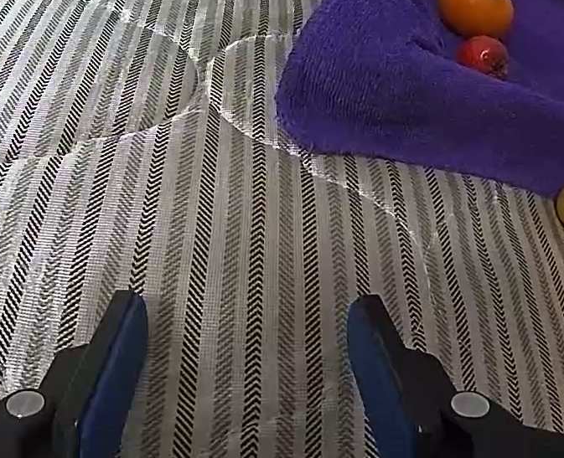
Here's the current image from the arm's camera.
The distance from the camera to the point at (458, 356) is 139 mm.
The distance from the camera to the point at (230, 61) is 188 mm.
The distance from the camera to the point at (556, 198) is 187 mm.
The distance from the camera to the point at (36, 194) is 134 mm.
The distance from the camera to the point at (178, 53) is 184 mm.
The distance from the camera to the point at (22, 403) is 75 mm.
